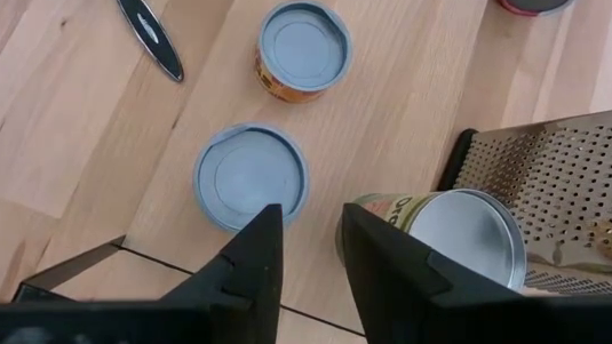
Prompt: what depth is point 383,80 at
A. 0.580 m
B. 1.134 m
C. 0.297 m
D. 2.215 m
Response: C

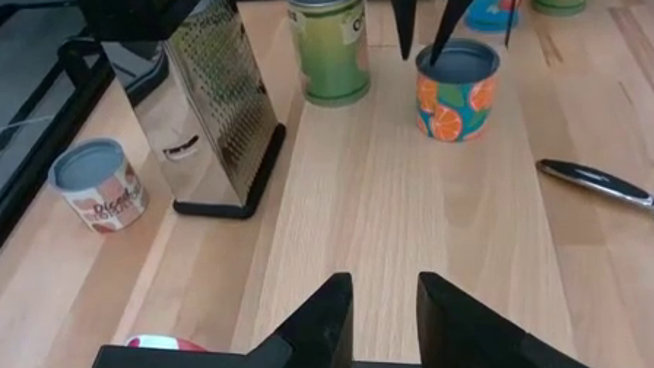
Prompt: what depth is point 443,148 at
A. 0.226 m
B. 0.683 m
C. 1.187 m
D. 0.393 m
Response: D

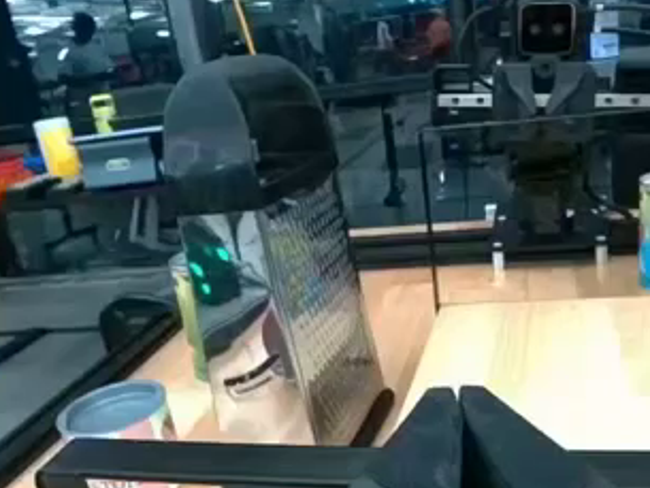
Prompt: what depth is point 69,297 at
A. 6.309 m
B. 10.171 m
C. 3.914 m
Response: C

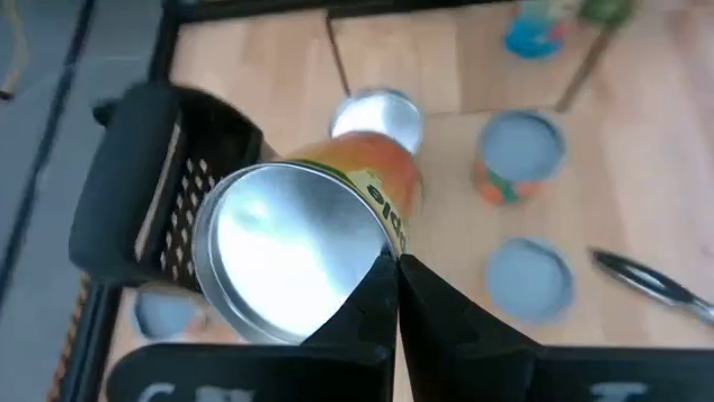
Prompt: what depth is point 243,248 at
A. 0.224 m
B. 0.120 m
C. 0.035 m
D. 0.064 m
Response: B

